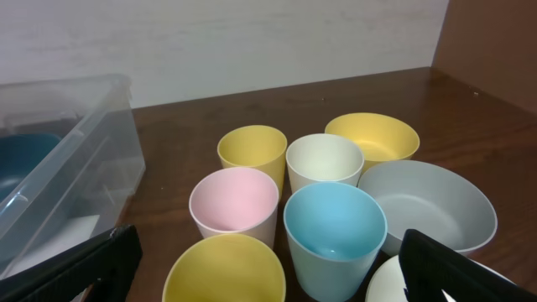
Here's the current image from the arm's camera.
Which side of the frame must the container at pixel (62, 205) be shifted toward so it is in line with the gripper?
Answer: right
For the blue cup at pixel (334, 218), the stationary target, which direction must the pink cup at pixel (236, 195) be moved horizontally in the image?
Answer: right
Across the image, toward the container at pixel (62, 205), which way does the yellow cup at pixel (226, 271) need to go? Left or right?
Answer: left
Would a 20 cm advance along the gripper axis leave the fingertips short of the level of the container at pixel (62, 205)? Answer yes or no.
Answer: no
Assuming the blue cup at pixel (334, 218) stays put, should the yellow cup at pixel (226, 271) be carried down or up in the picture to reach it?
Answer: up
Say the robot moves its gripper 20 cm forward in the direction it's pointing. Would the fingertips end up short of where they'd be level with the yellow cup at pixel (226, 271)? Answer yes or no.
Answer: no
